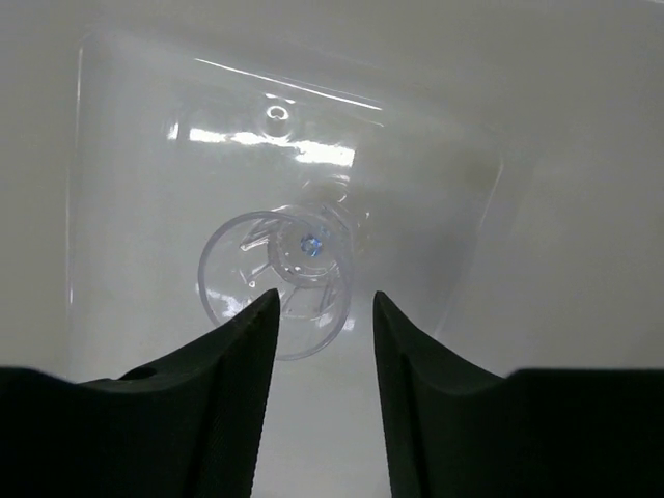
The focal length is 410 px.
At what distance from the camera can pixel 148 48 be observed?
0.211 metres

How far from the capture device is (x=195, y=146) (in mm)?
225

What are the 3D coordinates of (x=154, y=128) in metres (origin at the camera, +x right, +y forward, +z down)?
(-0.104, 0.226, -0.066)

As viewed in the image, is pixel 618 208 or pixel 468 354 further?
pixel 468 354

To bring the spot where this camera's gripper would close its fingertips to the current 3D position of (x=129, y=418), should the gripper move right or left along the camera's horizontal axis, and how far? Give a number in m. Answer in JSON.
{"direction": "left", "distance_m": 0.019}

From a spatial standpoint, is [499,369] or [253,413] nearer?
[253,413]

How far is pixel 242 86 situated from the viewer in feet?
0.691

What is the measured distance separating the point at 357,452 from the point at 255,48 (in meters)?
0.247

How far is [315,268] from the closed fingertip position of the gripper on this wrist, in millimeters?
84

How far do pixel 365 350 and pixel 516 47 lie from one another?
17.6 centimetres

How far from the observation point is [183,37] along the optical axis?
20.3 centimetres

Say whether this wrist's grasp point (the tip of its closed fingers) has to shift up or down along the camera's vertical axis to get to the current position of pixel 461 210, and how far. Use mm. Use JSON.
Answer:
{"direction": "up", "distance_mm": 38}

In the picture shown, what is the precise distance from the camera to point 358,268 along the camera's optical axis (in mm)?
229

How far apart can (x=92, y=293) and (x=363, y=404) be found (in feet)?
0.625

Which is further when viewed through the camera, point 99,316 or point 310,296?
point 99,316

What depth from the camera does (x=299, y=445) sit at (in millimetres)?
272

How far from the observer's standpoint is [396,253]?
22.3 cm

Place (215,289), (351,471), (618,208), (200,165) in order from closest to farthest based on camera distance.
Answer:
(618,208)
(200,165)
(215,289)
(351,471)

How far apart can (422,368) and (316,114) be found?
161 millimetres

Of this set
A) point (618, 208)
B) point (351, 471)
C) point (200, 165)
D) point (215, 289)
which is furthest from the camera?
point (351, 471)

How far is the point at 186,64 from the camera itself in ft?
0.694

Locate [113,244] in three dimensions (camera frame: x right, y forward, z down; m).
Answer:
(-0.142, 0.252, -0.001)

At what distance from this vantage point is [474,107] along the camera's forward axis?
0.195 metres

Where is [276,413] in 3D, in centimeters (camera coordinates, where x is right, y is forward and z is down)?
(-4.3, 26.7, 11.0)

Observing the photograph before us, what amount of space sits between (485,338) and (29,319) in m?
0.304

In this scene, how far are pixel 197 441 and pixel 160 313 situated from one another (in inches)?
8.56

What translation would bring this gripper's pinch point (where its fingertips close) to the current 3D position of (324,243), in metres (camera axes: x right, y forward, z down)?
(-0.004, 0.078, -0.021)
